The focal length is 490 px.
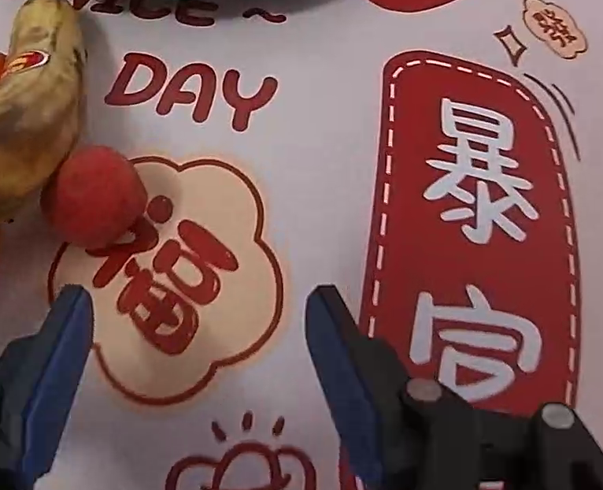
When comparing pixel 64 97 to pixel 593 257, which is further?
pixel 593 257

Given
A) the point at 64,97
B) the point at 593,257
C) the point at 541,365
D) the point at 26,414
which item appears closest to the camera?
the point at 26,414

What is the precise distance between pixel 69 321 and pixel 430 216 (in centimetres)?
13.4

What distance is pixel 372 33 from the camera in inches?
8.65

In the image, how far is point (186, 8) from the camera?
211 millimetres

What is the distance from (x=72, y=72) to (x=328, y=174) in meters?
0.10

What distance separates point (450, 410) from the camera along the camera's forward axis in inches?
3.21

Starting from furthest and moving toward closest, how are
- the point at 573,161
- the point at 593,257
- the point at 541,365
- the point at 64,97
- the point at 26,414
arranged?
the point at 573,161 > the point at 593,257 > the point at 541,365 > the point at 64,97 > the point at 26,414

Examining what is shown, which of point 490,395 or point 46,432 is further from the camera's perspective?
point 490,395

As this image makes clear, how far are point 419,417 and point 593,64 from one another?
0.859 feet

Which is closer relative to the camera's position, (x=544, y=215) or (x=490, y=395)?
(x=490, y=395)

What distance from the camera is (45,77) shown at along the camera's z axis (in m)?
0.13

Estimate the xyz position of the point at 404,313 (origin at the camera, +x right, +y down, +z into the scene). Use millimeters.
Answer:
(36, 24, 165)

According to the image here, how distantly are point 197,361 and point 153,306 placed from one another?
0.02 metres

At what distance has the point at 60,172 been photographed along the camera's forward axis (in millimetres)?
131

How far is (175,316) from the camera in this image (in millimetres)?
153

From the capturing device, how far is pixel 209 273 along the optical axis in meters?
0.16

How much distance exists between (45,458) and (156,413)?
0.07 metres

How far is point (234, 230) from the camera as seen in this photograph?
0.552 ft

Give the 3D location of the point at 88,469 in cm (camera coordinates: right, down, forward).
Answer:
(-6.1, 7.3, 12.8)

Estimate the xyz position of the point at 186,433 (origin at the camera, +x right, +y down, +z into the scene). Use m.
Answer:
(-0.033, 0.059, 0.139)

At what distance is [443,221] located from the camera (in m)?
0.18

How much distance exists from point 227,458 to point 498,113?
184 millimetres
